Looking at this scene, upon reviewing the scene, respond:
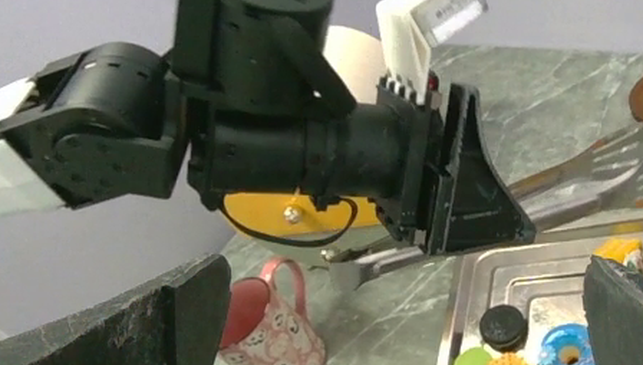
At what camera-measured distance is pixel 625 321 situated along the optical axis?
109 mm

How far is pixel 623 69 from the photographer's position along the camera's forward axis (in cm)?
77.4

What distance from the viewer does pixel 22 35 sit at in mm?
790

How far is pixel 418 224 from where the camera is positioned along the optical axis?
363 mm

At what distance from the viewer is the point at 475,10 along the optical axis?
13.21 inches

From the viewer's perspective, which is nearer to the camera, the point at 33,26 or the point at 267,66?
the point at 267,66

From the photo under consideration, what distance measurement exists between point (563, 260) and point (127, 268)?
0.59 meters

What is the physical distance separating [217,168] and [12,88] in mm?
126

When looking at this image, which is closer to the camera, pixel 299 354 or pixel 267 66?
pixel 267 66

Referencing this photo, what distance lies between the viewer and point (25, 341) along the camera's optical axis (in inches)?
3.92

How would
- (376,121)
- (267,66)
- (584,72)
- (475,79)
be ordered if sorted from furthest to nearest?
(475,79) > (584,72) > (376,121) > (267,66)

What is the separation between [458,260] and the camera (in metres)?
0.70

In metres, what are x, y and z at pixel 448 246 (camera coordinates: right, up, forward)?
(0.077, -0.038, 0.366)

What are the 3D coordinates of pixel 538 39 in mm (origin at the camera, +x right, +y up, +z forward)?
(326, 215, 897)

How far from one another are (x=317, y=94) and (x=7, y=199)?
0.17 m

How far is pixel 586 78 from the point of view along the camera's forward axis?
80.2cm

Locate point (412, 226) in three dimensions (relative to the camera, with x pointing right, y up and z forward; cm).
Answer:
(5.4, -2.6, 36.1)

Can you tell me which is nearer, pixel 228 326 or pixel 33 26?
pixel 228 326

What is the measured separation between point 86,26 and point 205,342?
0.77 metres

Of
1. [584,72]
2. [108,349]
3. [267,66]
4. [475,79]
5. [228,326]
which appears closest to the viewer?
[108,349]

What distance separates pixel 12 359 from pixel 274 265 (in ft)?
2.01

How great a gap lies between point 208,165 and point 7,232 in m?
0.57

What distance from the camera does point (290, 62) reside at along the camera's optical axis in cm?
30.7
